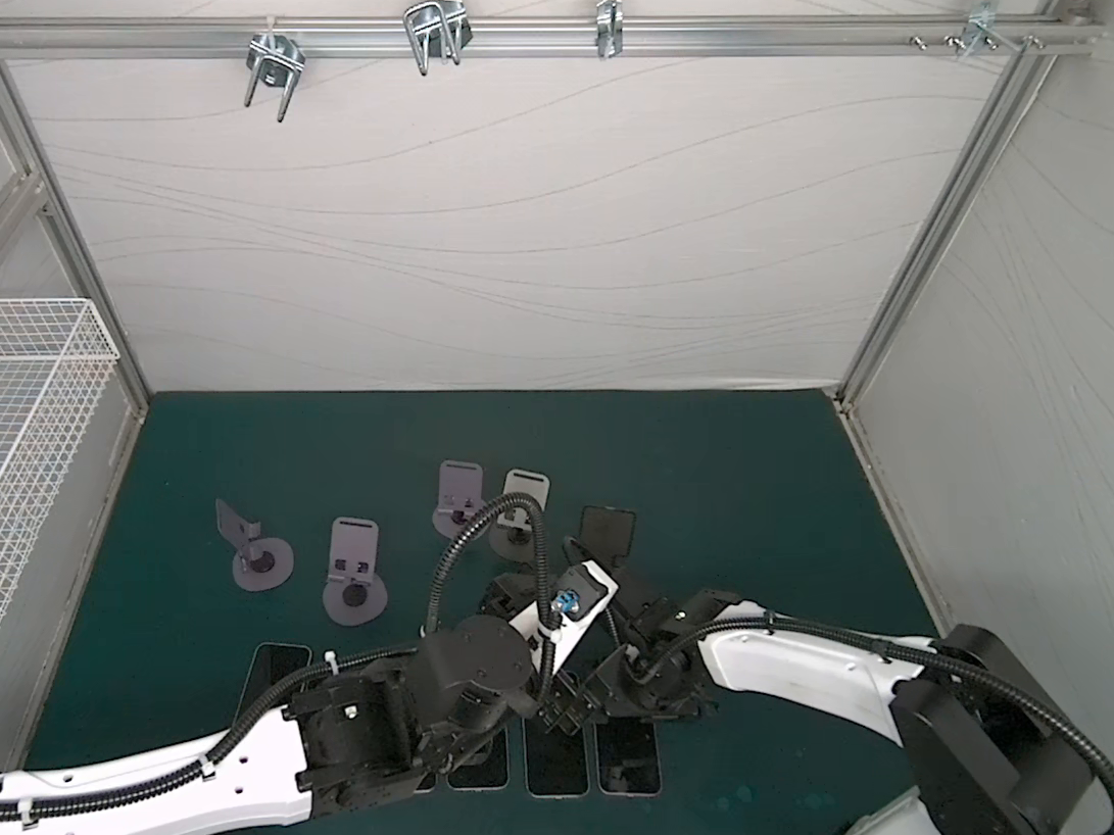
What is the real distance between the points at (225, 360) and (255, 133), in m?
0.401
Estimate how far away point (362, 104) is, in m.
0.894
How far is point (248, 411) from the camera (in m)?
1.222
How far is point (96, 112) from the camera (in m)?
0.909
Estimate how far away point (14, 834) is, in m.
0.417
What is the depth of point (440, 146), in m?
0.944
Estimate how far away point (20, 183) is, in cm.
93.3
